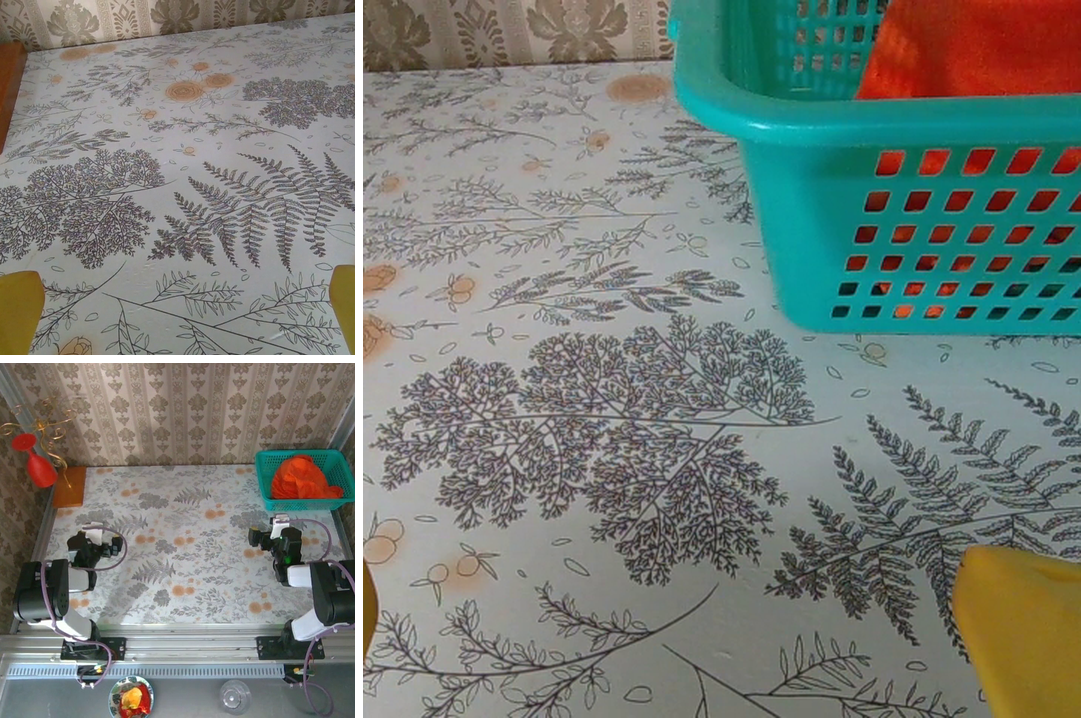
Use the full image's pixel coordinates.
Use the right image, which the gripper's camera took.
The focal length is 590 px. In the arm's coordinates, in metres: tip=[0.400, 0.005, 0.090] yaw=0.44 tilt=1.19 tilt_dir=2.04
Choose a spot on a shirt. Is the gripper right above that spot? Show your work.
Shirt: pixel (996, 45)
Where the gripper would land: (684, 698)
Error right in the picture ≈ 0.125 m
Error up in the picture ≈ 0.185 m
Picture right, in the arm's axes = (cos(yaw), sin(yaw)) = (cos(0.44), sin(0.44)) = (0.905, 0.426)
Picture up, in the arm's axes = (-sin(yaw), cos(yaw)) = (-0.426, 0.905)
Move = error right × picture right + error up × picture up = 0.125 × (0.905, 0.426) + 0.185 × (-0.426, 0.905) = (0.034, 0.221) m
New position = tip + move = (0.400, 0.005) + (0.034, 0.221) = (0.434, 0.226) m
Length of the move = √(0.034² + 0.221²) = 0.224 m
Lined up (within 0.02 m)? 0.224 ≥ 0.02, so no
